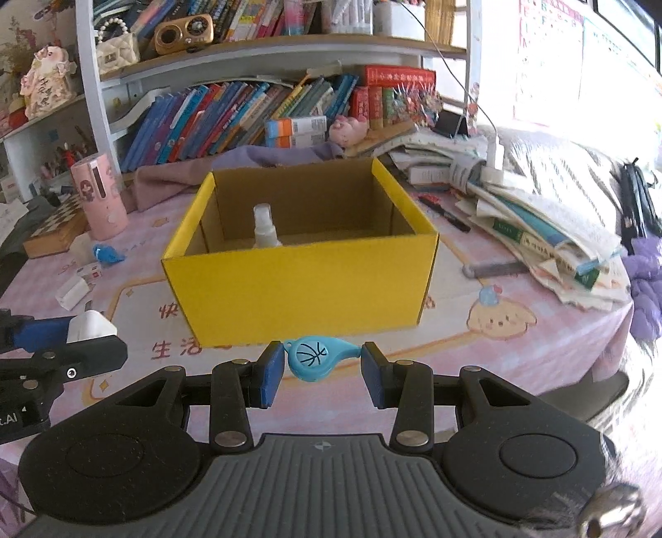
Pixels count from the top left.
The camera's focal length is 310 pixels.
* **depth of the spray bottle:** 297 mm
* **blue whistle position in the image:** (317, 356)
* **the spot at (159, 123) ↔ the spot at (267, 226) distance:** 616 mm
